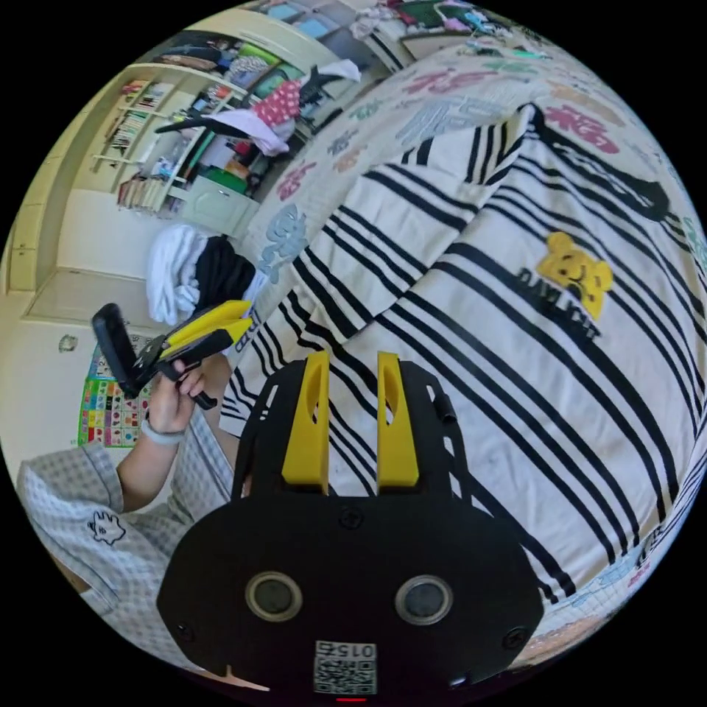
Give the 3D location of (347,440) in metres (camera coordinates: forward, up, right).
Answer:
(0.184, -0.076, -0.004)

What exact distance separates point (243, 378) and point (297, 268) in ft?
0.64

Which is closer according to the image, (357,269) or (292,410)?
(292,410)

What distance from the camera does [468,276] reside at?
5.13 inches

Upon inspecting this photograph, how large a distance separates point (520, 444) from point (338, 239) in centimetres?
25.4

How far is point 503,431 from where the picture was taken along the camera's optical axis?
109 mm

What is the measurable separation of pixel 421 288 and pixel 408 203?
0.10m

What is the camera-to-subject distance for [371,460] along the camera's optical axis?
0.551 feet

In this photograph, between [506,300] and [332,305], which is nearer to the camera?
[506,300]

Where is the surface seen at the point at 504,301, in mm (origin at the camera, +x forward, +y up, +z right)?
(115, 38, 103)

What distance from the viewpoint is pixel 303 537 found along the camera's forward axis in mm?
39

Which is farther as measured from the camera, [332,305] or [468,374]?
[332,305]

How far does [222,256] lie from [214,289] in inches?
2.35

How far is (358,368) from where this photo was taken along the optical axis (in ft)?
0.60

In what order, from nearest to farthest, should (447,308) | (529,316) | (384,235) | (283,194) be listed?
1. (529,316)
2. (447,308)
3. (384,235)
4. (283,194)

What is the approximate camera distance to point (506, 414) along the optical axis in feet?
0.36

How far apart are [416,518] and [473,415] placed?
0.336 feet

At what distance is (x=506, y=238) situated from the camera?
0.371ft

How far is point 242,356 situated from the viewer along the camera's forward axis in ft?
1.07

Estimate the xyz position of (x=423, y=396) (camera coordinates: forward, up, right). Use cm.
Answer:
(8.7, -1.7, 3.1)

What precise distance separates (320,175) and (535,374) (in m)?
0.39

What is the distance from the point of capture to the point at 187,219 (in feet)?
4.22

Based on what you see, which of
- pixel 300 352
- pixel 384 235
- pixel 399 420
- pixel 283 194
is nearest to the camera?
pixel 399 420
